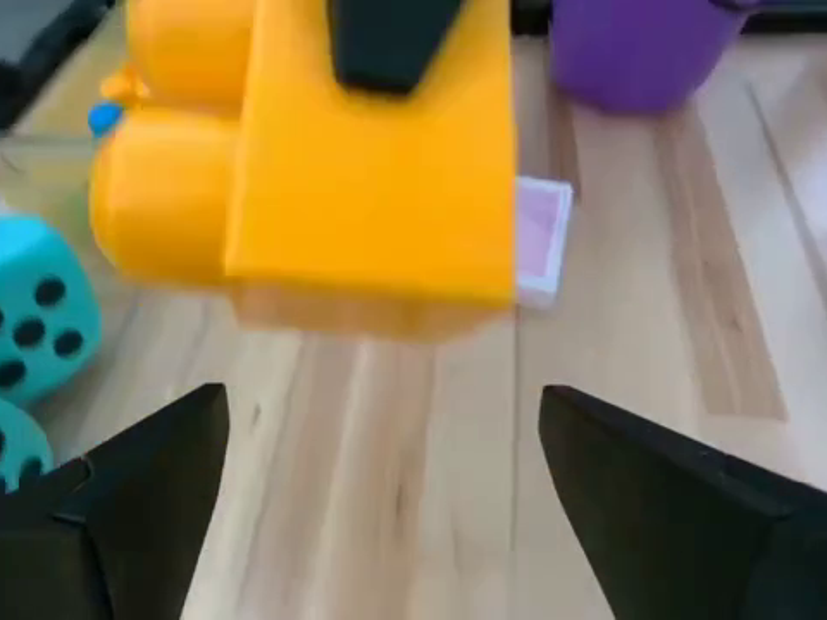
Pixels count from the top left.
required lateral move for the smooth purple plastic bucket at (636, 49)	Right
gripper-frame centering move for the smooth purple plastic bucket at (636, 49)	18.7 cm right; 9.7 cm up
